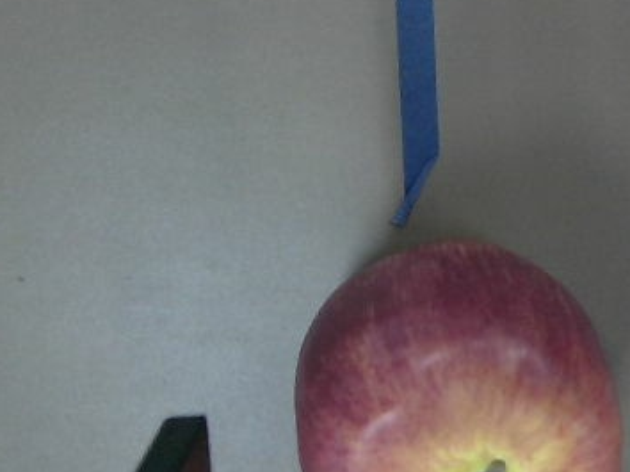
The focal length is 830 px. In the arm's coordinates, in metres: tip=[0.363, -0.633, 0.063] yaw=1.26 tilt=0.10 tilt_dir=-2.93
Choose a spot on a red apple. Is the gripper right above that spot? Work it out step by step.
Red apple: at (460, 423)
Where the gripper would land: (456, 414)
Offset right in the picture ≈ 0.001 m
Offset up in the picture ≈ -0.002 m
Picture right, in the arm's axes = (cos(yaw), sin(yaw)) = (cos(1.26), sin(1.26)) = (0.306, 0.952)
Picture up, in the arm's axes = (-sin(yaw), cos(yaw)) = (-0.952, 0.306)
Move = offset right × picture right + offset up × picture up = 0.001 × (0.306, 0.952) + (-0.002) × (-0.952, 0.306) = (0.002, 0.000) m
Goal = tip + move = (0.363, -0.633) + (0.002, 0.000) = (0.365, -0.633) m
Distance to move = √(0.002² + 0.000²) = 0.002 m
Lined up (within 0.02 m)? 0.002 < 0.02, so yes
